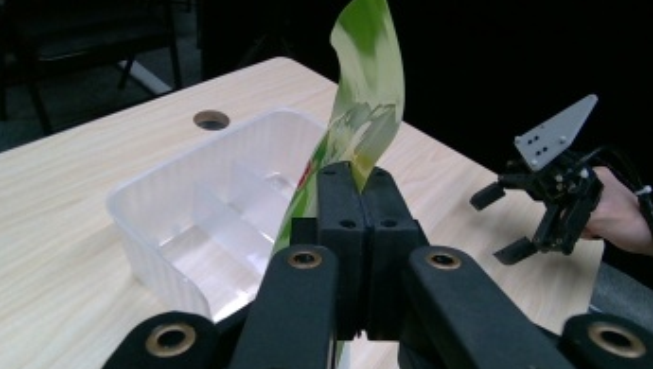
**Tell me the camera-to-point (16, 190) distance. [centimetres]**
41.3 cm

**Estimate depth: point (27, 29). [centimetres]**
99.2 cm

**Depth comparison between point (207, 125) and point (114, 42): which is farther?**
point (114, 42)

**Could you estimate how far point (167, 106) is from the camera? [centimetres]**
56.9 cm

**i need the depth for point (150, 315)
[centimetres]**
34.8 cm

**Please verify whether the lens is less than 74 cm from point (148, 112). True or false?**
true

